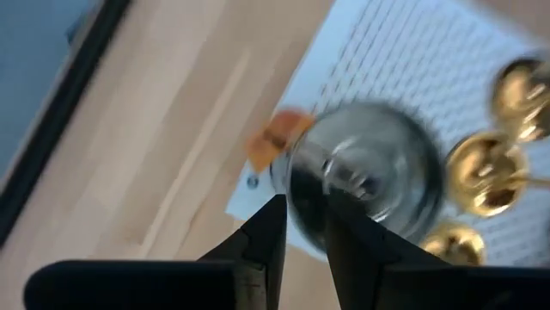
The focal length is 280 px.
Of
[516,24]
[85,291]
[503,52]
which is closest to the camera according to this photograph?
[85,291]

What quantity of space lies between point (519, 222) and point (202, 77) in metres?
0.355

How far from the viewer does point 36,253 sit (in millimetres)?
344

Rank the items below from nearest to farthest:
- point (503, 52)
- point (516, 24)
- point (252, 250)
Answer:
point (252, 250), point (503, 52), point (516, 24)

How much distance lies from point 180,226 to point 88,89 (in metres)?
0.204

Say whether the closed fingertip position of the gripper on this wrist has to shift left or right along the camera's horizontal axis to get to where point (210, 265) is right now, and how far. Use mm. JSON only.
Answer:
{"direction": "left", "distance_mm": 19}

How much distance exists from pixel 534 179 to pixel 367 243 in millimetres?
247

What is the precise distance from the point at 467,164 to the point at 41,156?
44.8cm

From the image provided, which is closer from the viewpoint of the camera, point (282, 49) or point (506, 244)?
point (506, 244)

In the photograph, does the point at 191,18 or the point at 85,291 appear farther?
the point at 191,18

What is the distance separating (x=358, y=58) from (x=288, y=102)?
0.206 feet

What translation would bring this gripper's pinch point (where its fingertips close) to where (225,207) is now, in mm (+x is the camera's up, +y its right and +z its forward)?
(-45, -77, 251)

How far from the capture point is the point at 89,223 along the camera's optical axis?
1.140ft

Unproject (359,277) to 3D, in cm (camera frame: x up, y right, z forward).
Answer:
(-3.0, 2.0, 6.9)

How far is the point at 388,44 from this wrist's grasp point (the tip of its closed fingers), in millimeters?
163

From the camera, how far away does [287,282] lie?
37.3 cm

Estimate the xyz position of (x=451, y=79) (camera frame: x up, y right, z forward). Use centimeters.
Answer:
(6.1, 13.6, 21.6)

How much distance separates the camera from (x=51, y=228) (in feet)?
1.128

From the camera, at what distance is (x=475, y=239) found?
0.721ft

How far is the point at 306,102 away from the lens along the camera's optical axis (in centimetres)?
20.7

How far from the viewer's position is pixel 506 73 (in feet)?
0.712

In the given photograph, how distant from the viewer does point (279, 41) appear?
35.7cm

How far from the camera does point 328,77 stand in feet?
0.679

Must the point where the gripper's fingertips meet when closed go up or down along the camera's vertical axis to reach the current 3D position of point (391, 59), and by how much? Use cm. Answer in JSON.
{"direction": "up", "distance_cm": 9.3}

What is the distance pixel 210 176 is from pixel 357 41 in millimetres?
237

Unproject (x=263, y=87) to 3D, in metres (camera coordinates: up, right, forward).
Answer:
(0.090, -0.018, 0.358)

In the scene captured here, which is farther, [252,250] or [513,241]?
[513,241]
